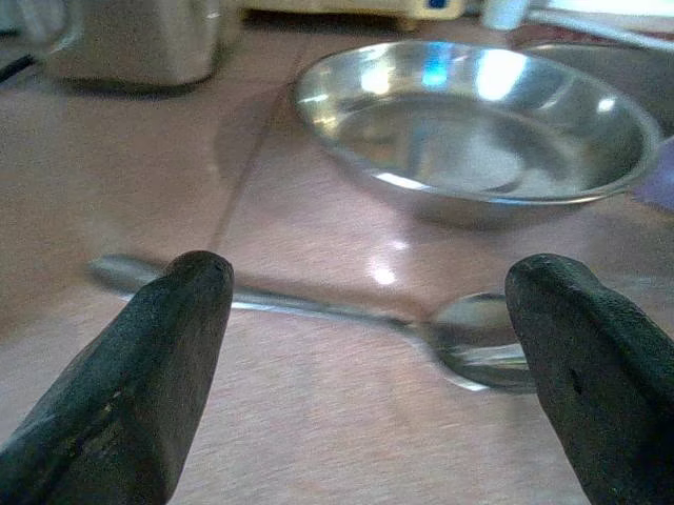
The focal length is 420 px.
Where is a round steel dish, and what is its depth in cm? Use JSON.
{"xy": [471, 136], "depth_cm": 25.7}
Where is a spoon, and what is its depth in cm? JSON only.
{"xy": [467, 334], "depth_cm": 14.9}
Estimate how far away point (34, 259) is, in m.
0.17
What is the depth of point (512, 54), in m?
0.26
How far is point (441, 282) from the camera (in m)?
0.17
